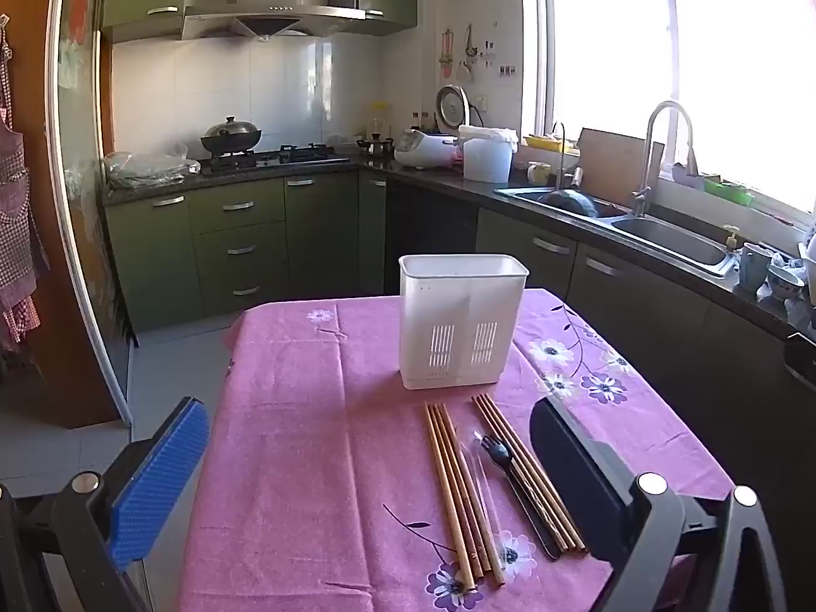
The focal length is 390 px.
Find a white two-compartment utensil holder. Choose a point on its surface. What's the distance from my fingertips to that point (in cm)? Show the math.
Where the fingertips would meet: pixel (366, 395), depth ≈ 13.1 cm
White two-compartment utensil holder: pixel (460, 300), depth ≈ 41.8 cm
Ahead = object depth − fingertip depth = 41.8 − 13.1 = 28.7 cm
Right of the fingertips ≈ 10.2 cm
Down from the fingertips ≈ -2.8 cm
Straight-line distance = √(ahead² + right² + down²) = √(28.7² + 10.2² + (-2.8)²) = 30.6 cm
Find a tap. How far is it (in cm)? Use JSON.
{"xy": [643, 192], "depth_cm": 102.8}
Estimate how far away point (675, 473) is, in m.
0.31
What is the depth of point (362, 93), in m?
2.34
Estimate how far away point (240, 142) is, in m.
1.78
